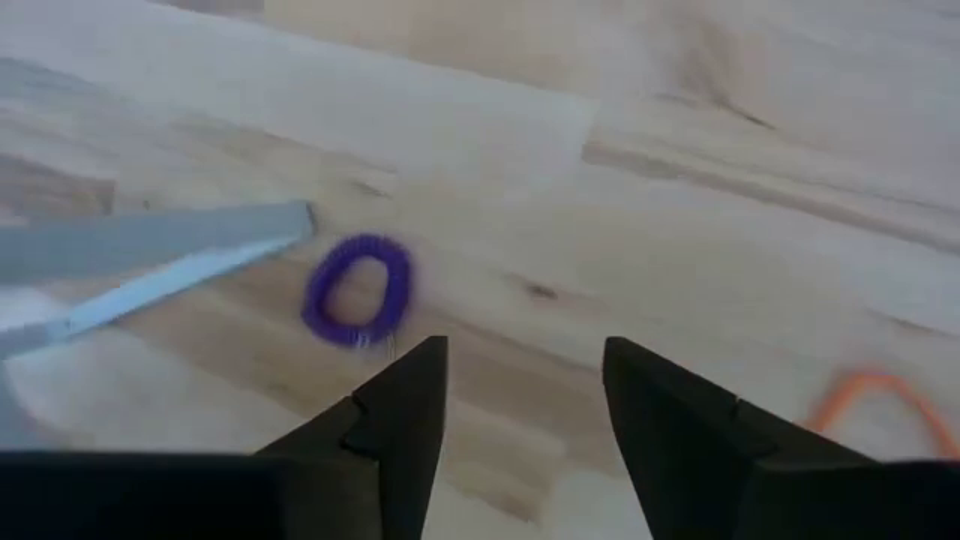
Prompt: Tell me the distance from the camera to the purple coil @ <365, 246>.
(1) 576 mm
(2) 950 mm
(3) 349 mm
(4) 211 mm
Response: 4

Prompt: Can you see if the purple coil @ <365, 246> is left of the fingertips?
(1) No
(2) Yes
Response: 2

